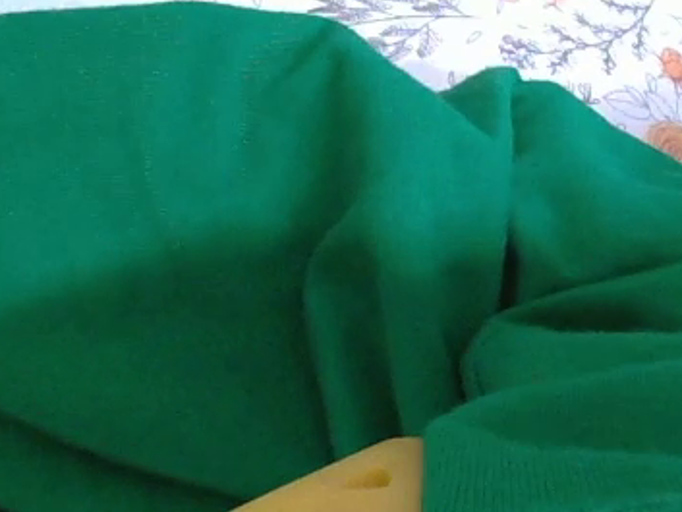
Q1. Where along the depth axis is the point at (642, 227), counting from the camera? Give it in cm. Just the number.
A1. 16.8

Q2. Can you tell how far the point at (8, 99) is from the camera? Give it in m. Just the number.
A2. 0.152

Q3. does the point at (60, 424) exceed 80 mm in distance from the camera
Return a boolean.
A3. true

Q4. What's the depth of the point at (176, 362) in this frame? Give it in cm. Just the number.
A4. 15.2

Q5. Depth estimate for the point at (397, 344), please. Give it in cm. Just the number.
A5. 14.5

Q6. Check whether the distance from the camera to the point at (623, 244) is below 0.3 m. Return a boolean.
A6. true

